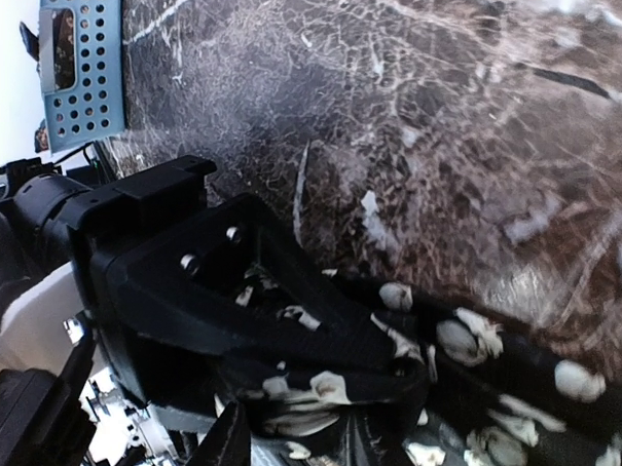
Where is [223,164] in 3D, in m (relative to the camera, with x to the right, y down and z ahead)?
(-0.044, -0.034, 0.171)

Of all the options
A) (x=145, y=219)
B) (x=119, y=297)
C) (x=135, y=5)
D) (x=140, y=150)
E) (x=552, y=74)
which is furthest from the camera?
(x=140, y=150)

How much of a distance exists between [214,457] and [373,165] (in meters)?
0.09

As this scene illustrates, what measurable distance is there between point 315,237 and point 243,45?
3.38 inches

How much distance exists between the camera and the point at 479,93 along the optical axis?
69 millimetres

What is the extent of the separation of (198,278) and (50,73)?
0.29m

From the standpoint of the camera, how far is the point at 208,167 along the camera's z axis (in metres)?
0.13

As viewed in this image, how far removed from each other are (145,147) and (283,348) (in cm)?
25.8

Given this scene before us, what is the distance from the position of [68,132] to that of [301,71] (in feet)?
0.93

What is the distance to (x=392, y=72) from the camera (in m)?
0.09

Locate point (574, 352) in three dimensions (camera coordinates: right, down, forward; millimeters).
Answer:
(62, 28, 64)

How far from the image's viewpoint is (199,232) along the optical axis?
109 millimetres

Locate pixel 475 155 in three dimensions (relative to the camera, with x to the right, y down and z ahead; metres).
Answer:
(0.038, -0.018, 0.075)

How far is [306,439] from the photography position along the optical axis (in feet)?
0.29

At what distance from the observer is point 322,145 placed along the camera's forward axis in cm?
11.4

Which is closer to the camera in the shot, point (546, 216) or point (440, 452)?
point (546, 216)

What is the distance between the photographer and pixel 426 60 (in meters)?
0.08

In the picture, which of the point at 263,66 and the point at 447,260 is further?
the point at 263,66

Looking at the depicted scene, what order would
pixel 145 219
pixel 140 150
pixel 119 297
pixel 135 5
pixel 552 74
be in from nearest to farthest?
1. pixel 552 74
2. pixel 119 297
3. pixel 145 219
4. pixel 135 5
5. pixel 140 150

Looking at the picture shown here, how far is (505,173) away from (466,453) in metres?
0.09

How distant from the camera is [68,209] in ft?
0.29

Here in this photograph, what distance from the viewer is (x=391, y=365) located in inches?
3.78

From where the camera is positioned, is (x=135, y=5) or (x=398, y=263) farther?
(x=135, y=5)
